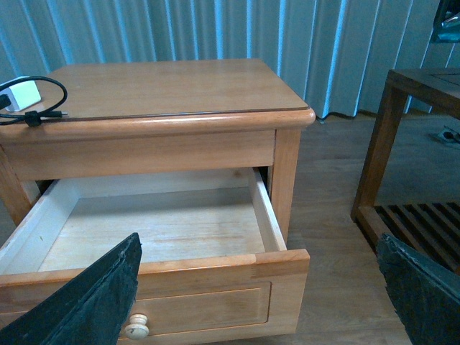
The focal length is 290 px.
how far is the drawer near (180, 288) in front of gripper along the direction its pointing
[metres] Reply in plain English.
Only counting the approach direction, the drawer near (180, 288) is forward of the fingertip plane by 0.120 metres.
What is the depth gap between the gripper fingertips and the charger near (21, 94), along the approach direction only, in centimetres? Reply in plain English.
Moving straight along its axis, the tool tip reaches the level of the charger near (21, 94) after 31.5 centimetres.
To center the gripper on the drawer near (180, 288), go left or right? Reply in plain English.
To grasp the drawer near (180, 288), the jaws have to slide left.
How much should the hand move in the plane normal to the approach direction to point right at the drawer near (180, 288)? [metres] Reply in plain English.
Aligning the claw with the drawer near (180, 288) in the end effector's frame takes 0.060 metres left and 0.178 metres down.
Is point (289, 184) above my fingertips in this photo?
Yes.
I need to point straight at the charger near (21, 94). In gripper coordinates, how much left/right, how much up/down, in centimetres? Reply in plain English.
The alignment correction needed for the charger near (21, 94) in the gripper's own frame is 29.5 centimetres left and 2.8 centimetres down.
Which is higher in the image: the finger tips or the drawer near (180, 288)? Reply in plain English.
The finger tips are higher in the image.
